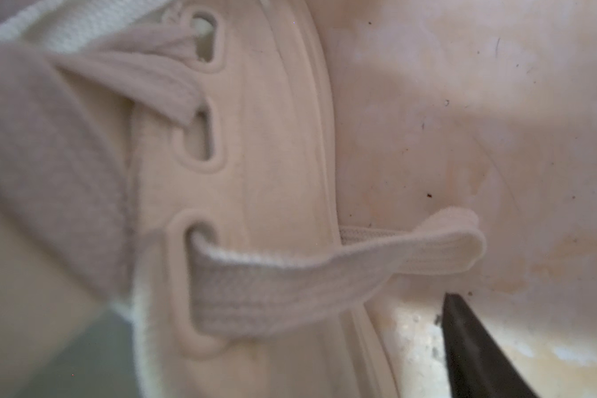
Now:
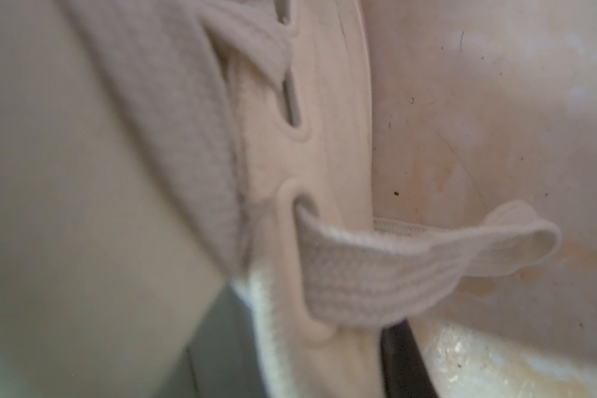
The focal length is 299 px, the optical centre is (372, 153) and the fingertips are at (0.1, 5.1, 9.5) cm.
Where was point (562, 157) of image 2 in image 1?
[587, 163]
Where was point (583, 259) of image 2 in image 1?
out of view
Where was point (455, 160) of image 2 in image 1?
[489, 164]
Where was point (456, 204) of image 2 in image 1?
[490, 206]
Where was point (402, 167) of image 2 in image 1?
[436, 169]
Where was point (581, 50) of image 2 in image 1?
out of view
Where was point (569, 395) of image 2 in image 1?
[590, 378]
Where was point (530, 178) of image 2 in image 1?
[559, 182]
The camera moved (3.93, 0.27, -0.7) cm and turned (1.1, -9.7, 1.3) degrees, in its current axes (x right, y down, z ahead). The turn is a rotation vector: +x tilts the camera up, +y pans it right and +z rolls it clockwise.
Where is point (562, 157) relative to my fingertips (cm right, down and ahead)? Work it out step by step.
Same point in image 1: (587, 163)
Lens distortion: small
With the camera's turn undone = (587, 163) rotated by (-1.1, 9.7, -1.3) degrees = (676, 164)
Disparity in x = 676 - 562 = 114 px
Pixels from centre = 676 - 372 = 304 px
Depth = (focal length * move right - pixels from centre * move ahead) / disparity = (299 * 3.93 - 304 * (-0.7)) / 114 = (1175.07 - (-212.8)) / 114 = 1387.87 / 114 = 12.2 cm
Right of the camera = (x - centre x) * depth / focal length = (562 - 372) * 12.2 / 299 = 7.8 cm
Down from the camera = (y - centre y) * depth / focal length = (157 - 153) * 12.2 / 299 = 0.2 cm
From the fingertips = (right, down, depth) - fingertips = (7.8, 0.2, 12.2) - (0.1, 5.1, 9.5) = (7.7, -4.9, 2.7) cm
Between the fingers? no
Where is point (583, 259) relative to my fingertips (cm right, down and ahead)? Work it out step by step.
Same point in image 1: out of view, so can't triangulate
Depth: about 11.7 cm
Right of the camera: about 8.3 cm
Down from the camera: about 3.9 cm
From the fingertips = (right, down, depth) - fingertips = (8.3, 3.9, 11.7) - (0.1, 5.1, 9.5) = (8.2, -1.2, 2.2) cm
Between the fingers? no
